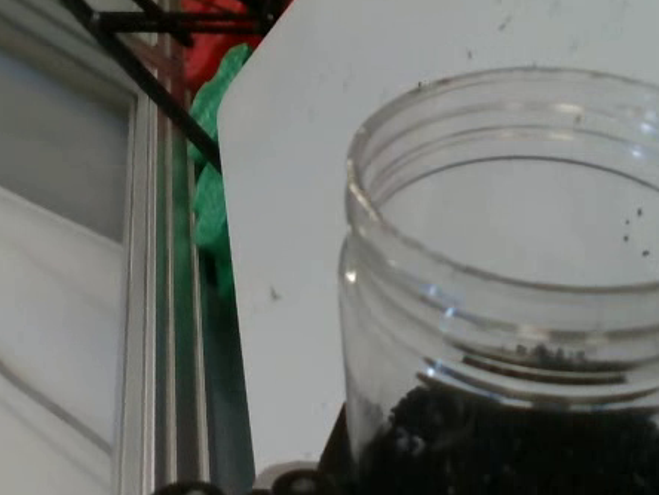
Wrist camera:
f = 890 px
Estimate how far the point at x=224, y=143 lies from the point at x=278, y=36 in the physical scene. Measure in mm. 102 mm
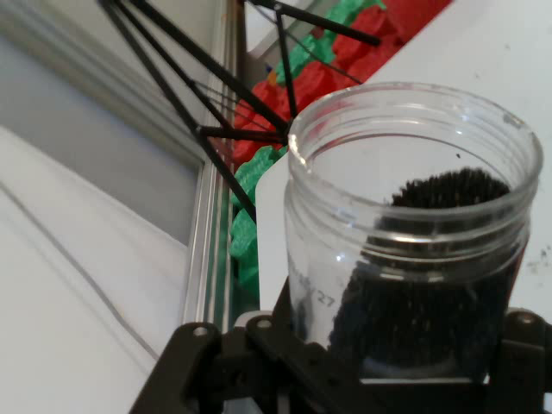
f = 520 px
Estimate how far the point at x=230, y=69 lies from the point at x=27, y=118 in the physical scene. Measure in mm. 837 mm
